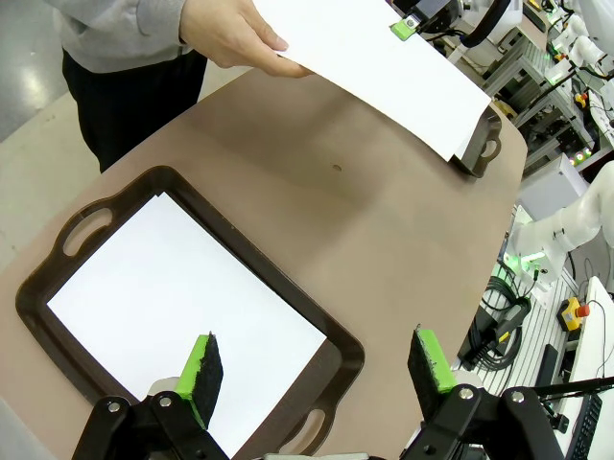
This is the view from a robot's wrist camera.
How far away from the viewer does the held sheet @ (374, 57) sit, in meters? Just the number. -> 0.358
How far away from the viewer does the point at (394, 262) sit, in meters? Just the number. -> 0.538
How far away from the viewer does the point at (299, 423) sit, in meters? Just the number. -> 0.399
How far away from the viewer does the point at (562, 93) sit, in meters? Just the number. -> 1.583
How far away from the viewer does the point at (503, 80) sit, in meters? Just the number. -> 1.722
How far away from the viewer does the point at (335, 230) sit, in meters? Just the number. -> 0.521
